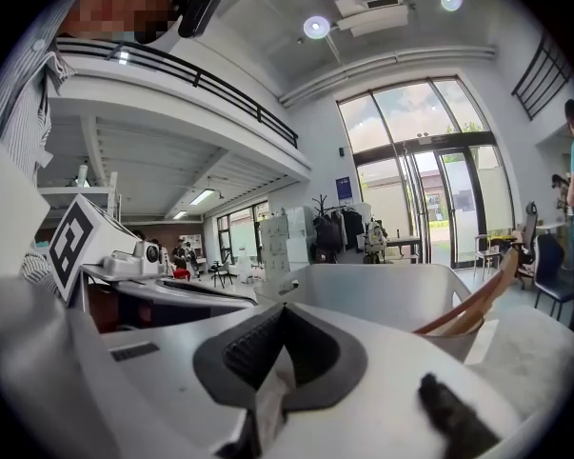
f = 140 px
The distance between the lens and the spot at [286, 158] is 251.2 cm.
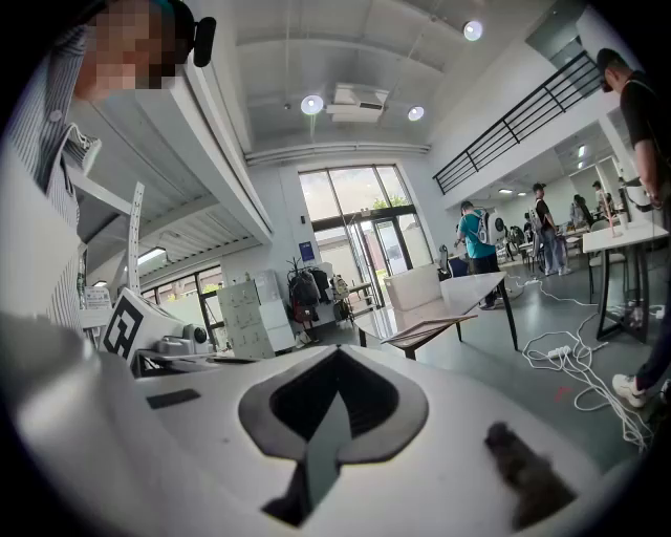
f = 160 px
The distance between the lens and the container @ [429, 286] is 98.2 cm.
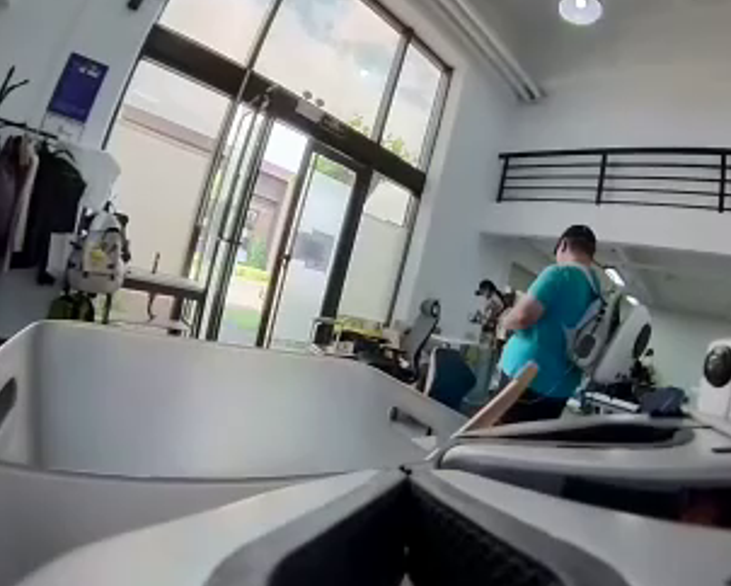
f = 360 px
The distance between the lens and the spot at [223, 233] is 261.4 cm.
